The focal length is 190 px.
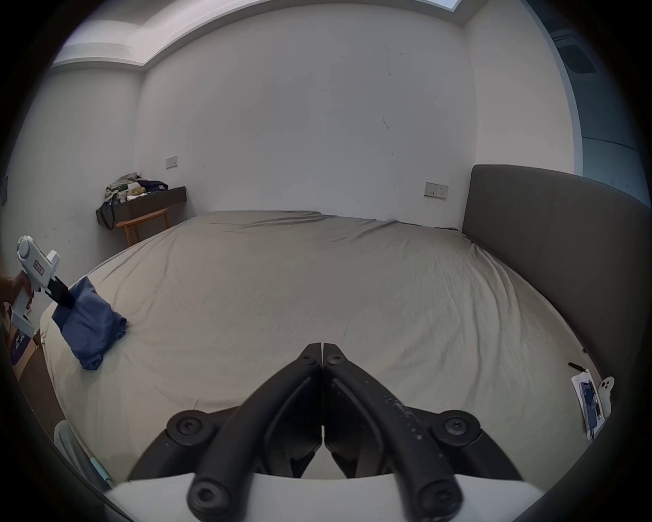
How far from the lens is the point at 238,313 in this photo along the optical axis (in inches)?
15.52

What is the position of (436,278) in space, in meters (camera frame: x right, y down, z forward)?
(0.362, 0.056, 0.563)

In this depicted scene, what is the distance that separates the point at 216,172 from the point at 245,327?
1399 millimetres

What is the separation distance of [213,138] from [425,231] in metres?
1.67

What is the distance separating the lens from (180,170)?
125.4 cm

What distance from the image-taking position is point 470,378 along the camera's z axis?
0.791 feet

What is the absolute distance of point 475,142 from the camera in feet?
2.94

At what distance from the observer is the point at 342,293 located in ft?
1.60

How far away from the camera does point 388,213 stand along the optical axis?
1229mm

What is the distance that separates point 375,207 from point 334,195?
0.28 meters

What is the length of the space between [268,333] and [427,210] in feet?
4.12

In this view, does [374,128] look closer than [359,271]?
No

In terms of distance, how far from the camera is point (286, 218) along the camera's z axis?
3.703 ft

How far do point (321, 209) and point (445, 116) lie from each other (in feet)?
3.64

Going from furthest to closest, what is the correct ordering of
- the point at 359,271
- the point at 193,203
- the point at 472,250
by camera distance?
the point at 193,203
the point at 472,250
the point at 359,271

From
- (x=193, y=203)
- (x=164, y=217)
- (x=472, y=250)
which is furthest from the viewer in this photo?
(x=193, y=203)

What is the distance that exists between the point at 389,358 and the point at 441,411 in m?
0.14

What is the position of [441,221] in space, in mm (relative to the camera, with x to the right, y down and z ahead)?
(819, -288, 1188)

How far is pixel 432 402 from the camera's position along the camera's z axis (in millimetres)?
217

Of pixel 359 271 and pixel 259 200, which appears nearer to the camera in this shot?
pixel 359 271

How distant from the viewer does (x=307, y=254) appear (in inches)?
27.30

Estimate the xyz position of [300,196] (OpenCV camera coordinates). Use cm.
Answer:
(-17.8, -44.7, 126.1)

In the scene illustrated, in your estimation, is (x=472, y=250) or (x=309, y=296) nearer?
(x=309, y=296)
